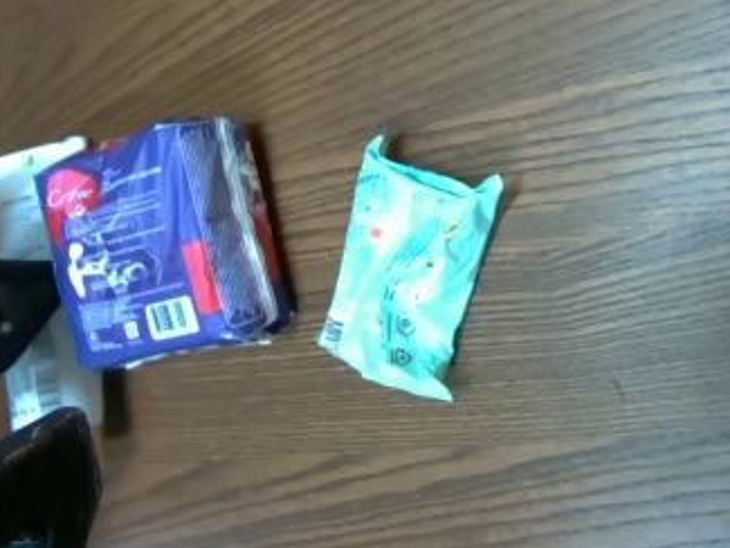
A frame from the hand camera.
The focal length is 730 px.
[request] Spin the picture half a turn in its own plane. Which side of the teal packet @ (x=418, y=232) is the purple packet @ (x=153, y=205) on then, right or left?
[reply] right
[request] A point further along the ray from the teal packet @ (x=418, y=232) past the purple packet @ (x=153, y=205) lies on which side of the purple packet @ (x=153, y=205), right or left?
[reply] left
